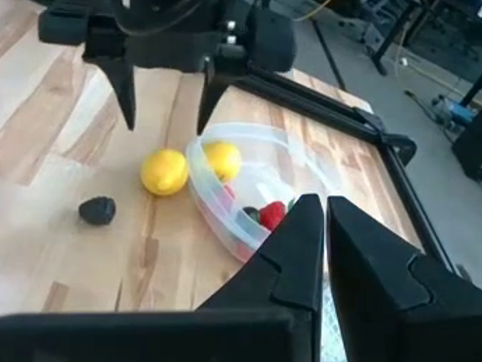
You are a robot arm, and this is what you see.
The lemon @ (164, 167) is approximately 0.04 m in width.
